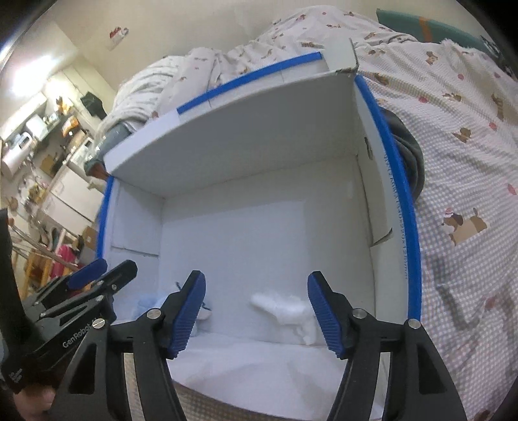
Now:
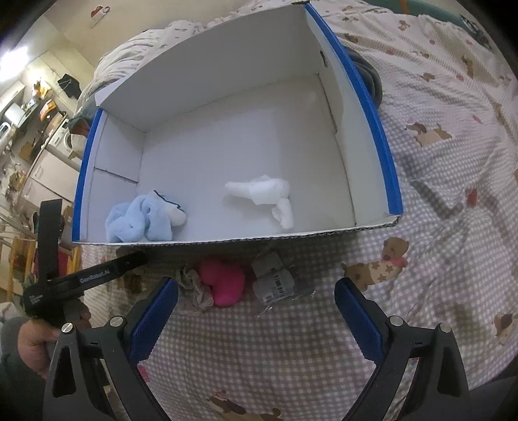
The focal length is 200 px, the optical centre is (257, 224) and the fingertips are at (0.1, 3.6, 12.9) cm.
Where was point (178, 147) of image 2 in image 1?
[200, 230]
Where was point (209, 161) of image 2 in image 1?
[233, 257]
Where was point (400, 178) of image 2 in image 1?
[427, 285]
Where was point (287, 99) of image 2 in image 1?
[321, 189]
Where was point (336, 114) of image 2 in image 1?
[374, 218]
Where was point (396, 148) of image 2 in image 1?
[430, 248]
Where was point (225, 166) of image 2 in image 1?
[250, 268]
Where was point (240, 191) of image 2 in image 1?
[266, 307]
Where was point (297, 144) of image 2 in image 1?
[328, 254]
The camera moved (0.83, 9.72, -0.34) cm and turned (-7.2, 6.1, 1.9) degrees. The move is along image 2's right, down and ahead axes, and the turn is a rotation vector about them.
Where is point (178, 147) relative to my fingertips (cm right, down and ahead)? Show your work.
In image 1: (200, 230)
Lens distortion: too large to triangulate
Estimated depth: about 28.1 cm
Right of the camera: about -12.5 cm
Down from the camera: about -12.1 cm
Offset = (right, down, depth) - fingertips = (-12.5, -12.1, 28.1) - (0.1, 3.6, 12.9) = (-12.6, -15.7, 15.2) cm
Between the fingers? no
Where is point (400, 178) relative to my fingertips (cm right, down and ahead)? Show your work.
In image 1: (427, 285)
Lens distortion: too large to triangulate
Estimated depth: about 18.7 cm
Right of the camera: about 16.8 cm
Down from the camera: about -5.4 cm
Offset = (right, down, depth) - fingertips = (16.8, -5.4, 18.7) - (0.1, 3.6, 12.9) = (16.7, -9.0, 5.8) cm
Between the fingers? no
